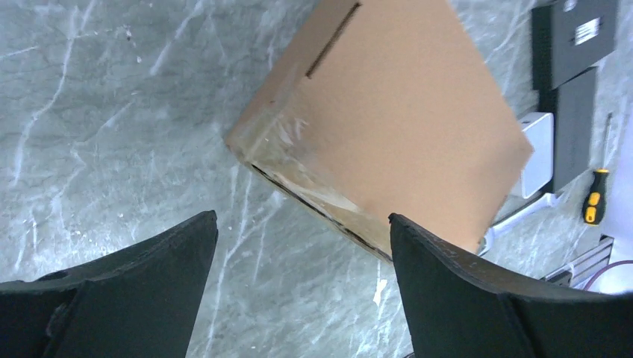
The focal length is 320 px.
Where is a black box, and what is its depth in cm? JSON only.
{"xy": [568, 101], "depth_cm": 42.5}
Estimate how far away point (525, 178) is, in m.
0.425
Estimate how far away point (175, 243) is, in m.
0.104
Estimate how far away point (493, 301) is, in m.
0.063
